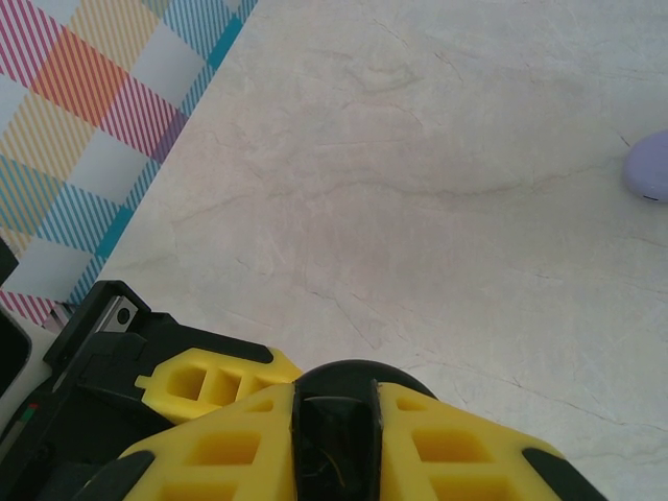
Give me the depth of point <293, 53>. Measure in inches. 20.4 in
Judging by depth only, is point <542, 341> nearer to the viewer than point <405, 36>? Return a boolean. true
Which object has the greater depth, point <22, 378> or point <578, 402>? point <578, 402>
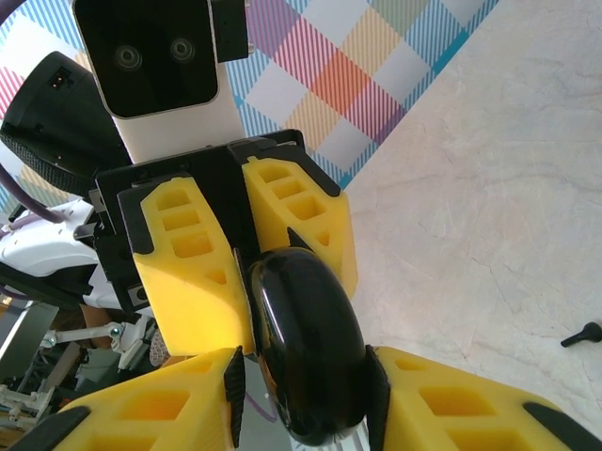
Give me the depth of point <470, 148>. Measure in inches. 20.3 in
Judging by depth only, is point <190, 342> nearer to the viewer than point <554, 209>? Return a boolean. true
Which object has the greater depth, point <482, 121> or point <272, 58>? point <272, 58>
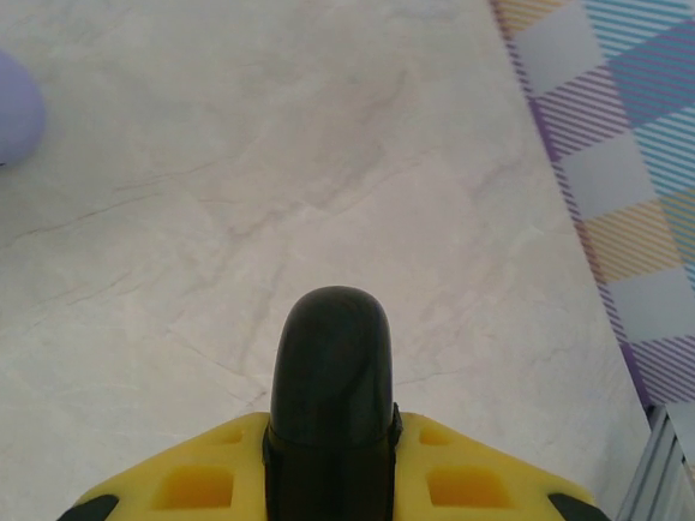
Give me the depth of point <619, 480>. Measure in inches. 19.1 in
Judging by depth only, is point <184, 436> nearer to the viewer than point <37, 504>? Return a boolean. false
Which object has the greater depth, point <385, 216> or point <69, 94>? point <385, 216>
